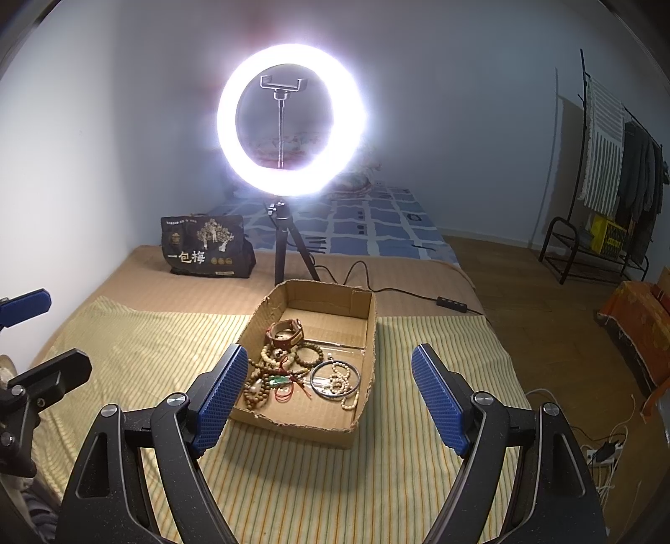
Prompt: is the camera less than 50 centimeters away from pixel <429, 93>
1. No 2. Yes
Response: 1

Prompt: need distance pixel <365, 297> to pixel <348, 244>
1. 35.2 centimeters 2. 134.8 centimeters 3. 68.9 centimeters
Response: 1

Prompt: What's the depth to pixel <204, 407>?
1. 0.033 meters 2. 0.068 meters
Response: 2

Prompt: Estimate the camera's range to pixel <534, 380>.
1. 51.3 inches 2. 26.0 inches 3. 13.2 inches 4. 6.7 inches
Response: 2

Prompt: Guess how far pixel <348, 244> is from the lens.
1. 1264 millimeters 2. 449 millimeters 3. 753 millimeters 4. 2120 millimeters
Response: 3

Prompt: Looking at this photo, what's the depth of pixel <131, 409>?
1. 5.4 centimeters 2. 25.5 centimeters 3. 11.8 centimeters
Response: 2

